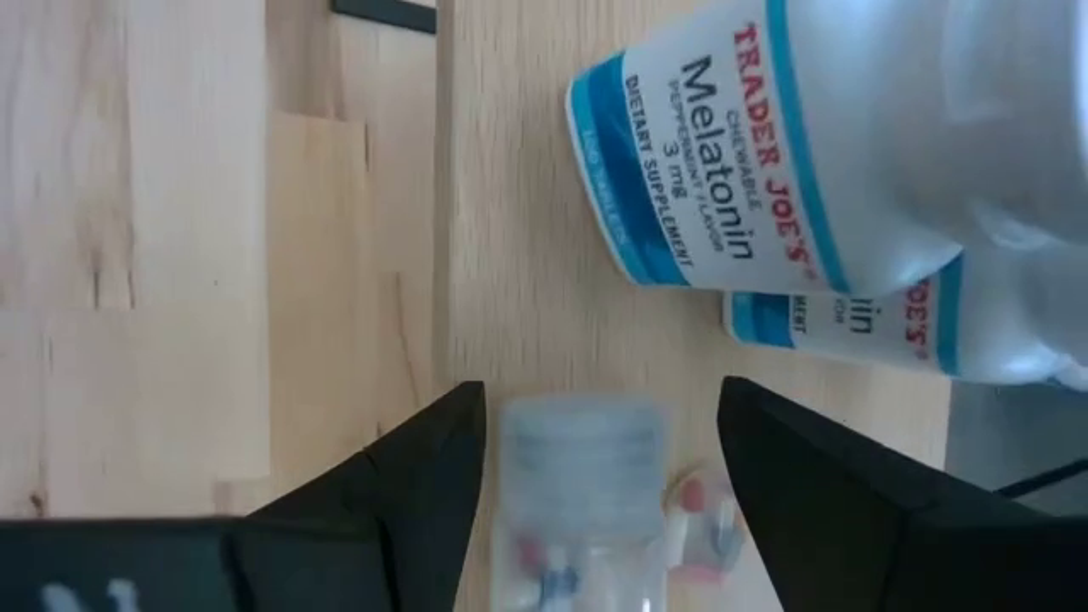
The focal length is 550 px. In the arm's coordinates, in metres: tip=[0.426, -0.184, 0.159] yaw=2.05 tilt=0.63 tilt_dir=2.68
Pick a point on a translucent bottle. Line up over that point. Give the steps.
Translucent bottle: at (578, 476)
Going straight down, the gripper lands at: (566, 393)
Error right in the image ≈ 0.002 m
Error up in the image ≈ -0.019 m
Image right, in the arm's axes = (cos(yaw), sin(yaw)) = (cos(2.05), sin(2.05)) = (-0.461, 0.887)
Image up, in the arm's axes = (-sin(yaw), cos(yaw)) = (-0.887, -0.461)
Move = error right × image right + error up × image up = 0.002 × (-0.461, 0.887) + (-0.019) × (-0.887, -0.461) = (0.016, 0.011) m
Target = tip + move = (0.426, -0.184) + (0.016, 0.011) = (0.442, -0.173) m
Distance to move = √(0.016² + 0.011²) = 0.019 m
Lined up before the move (within 0.02 m)? 0.019 < 0.02, so yes
